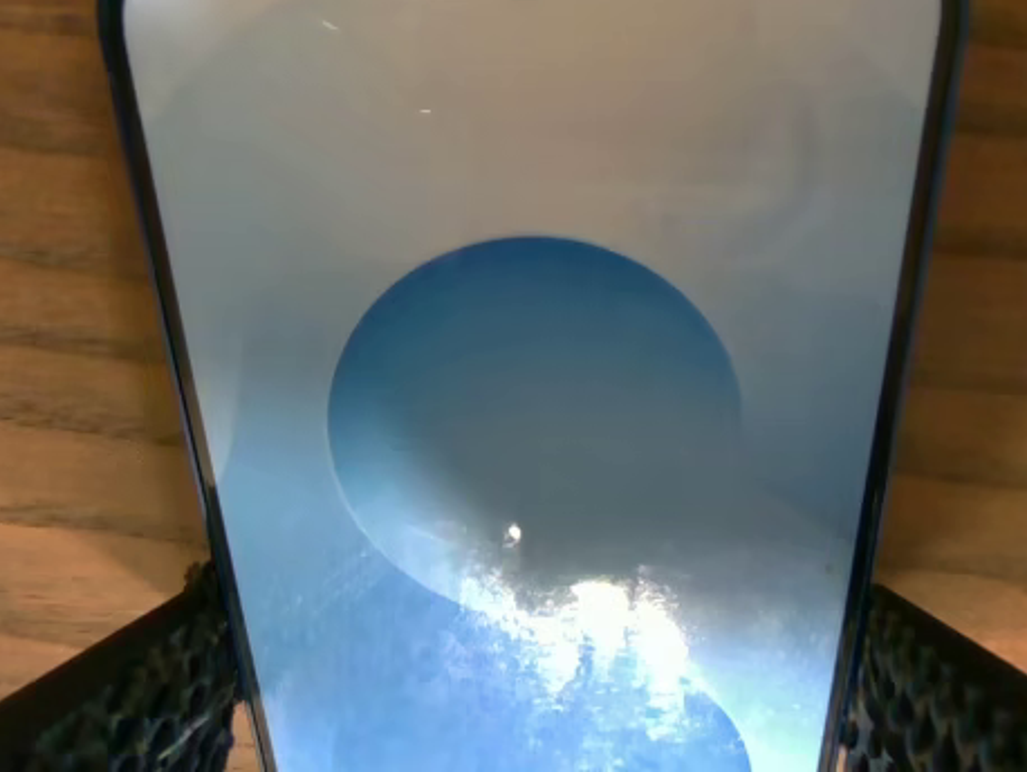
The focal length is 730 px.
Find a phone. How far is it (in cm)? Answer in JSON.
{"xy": [534, 189], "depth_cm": 6.3}
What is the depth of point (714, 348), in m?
0.07
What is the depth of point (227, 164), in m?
0.06
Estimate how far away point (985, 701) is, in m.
0.07
